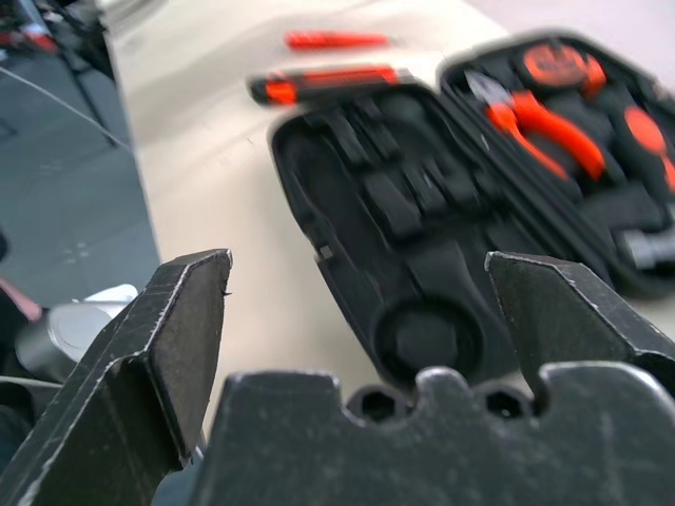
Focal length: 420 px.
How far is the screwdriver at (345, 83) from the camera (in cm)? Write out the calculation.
True span ≈ 14.1 cm
Edge pixels: (249, 89), (401, 80)
Span in the image = √((401 - 249)² + (89 - 80)²) = 152 px
Distance = focal length · true span / span in the image = 420 · 14.1 / 152 = 39.0 cm
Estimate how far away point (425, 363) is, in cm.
22.2
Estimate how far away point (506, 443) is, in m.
0.04
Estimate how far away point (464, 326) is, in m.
0.23
